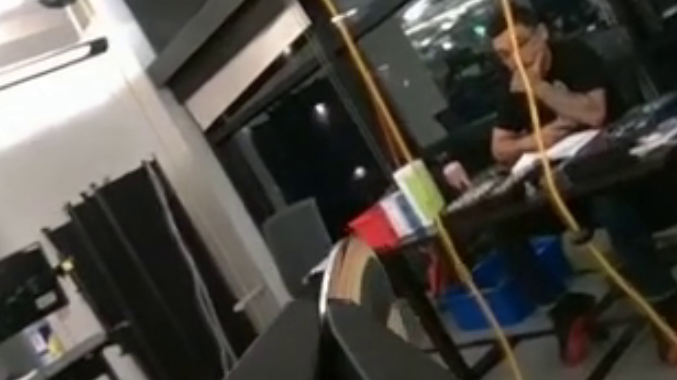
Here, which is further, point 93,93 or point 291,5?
point 93,93

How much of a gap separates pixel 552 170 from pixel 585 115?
316 mm

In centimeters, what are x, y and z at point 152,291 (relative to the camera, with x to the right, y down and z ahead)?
(-121.9, 66.2, 452.3)

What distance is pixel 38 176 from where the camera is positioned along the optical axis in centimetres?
446.2

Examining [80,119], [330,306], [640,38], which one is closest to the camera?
[330,306]

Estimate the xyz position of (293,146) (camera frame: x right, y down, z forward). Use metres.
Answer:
(-0.304, -0.281, 4.606)

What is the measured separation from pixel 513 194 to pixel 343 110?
223.6 cm

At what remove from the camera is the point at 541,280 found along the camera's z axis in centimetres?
335.4

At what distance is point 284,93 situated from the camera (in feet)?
14.91

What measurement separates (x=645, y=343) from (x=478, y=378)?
2.324ft

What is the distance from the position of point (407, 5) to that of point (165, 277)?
2.27 meters

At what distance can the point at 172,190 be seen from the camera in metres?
4.85

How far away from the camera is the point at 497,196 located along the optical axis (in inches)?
89.37

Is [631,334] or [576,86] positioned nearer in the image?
[576,86]

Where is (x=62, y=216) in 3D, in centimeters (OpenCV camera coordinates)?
(-181.2, 17.3, 447.5)

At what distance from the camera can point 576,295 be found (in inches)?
122.60

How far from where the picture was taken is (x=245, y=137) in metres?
4.79

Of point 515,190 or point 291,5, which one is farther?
point 291,5

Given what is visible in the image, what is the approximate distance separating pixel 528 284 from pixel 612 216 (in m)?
1.20

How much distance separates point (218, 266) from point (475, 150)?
93.23 inches

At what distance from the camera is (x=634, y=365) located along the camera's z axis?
2697mm

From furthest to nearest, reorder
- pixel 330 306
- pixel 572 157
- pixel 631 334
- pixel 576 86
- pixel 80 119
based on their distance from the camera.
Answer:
pixel 80 119, pixel 631 334, pixel 576 86, pixel 572 157, pixel 330 306

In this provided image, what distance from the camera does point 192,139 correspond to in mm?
5054
